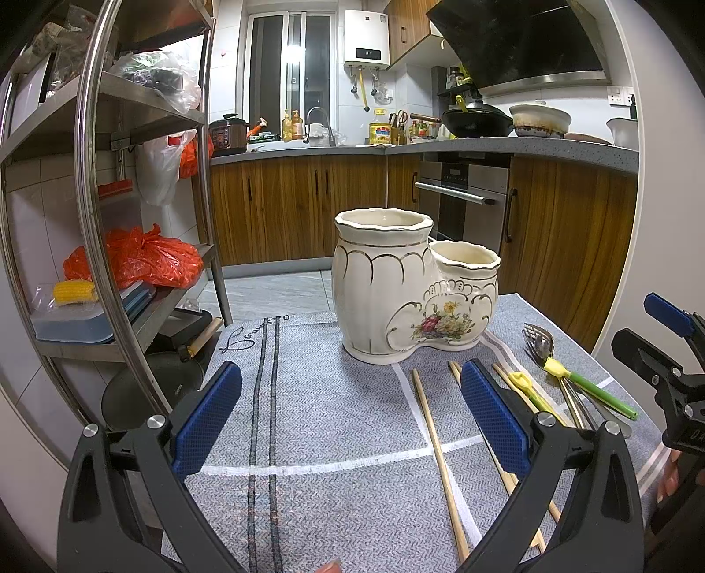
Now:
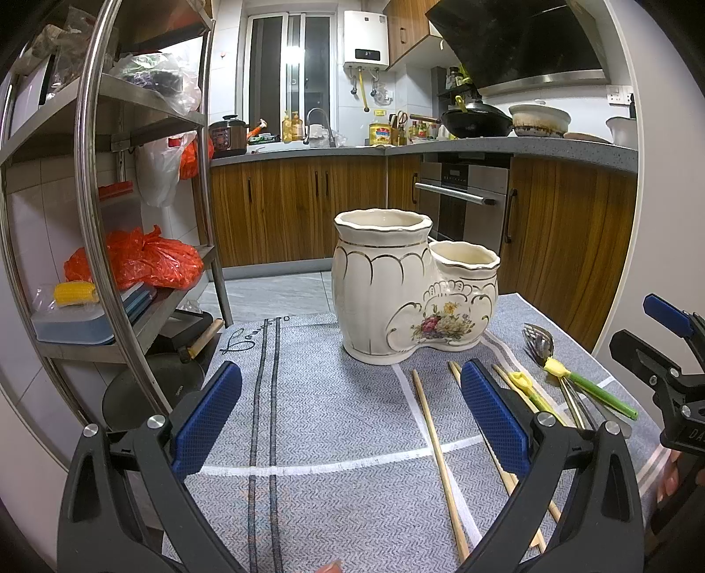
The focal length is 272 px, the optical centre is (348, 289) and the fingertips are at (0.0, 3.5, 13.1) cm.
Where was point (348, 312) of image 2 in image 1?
[348, 311]
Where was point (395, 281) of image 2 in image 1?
[395, 280]
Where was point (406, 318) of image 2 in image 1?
[406, 318]
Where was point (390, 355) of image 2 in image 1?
[390, 354]
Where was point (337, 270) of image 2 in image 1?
[337, 269]
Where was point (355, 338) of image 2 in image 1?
[355, 337]
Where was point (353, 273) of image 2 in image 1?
[353, 272]
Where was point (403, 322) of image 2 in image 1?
[403, 322]
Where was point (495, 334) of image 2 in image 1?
[495, 334]
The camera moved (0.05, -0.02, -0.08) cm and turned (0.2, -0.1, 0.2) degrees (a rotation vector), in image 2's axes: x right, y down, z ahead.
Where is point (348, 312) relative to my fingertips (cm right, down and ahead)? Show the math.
Same point in image 1: (348, 311)
Lens distortion: small
With the camera's turn undone = (348, 311) rotated by (-0.2, 0.1, -0.2) degrees = (349, 312)
Parallax in x = 349 − 348 = 1 px, too small to triangulate
Estimated depth ≈ 23.2 cm
Right of the camera = (x − centre x) × depth / focal length = (348 − 348) × 23.2 / 272 = 0.0 cm
Down from the camera = (y − centre y) × depth / focal length = (312 − 289) × 23.2 / 272 = 2.0 cm
From the fingertips = (right, down, depth) − fingertips = (0.0, 2.0, 23.2) − (0.0, 3.5, 13.1) = (0.0, -1.5, 10.1) cm
Between the fingers? no
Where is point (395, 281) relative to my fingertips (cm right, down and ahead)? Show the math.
Same point in image 1: (395, 280)
Lens distortion: small
With the camera's turn undone = (395, 280) rotated by (-0.2, 0.1, -0.2) degrees = (395, 281)
Parallax in x = 395 − 395 = 0 px, too small to triangulate
Estimated depth ≈ 20.9 cm
Right of the camera = (x − centre x) × depth / focal length = (395 − 348) × 20.9 / 272 = 3.6 cm
Down from the camera = (y − centre y) × depth / focal length = (281 − 289) × 20.9 / 272 = -0.6 cm
From the fingertips = (right, down, depth) − fingertips = (3.6, -0.6, 20.9) − (0.0, 3.5, 13.1) = (3.6, -4.1, 7.8) cm
Between the fingers? no
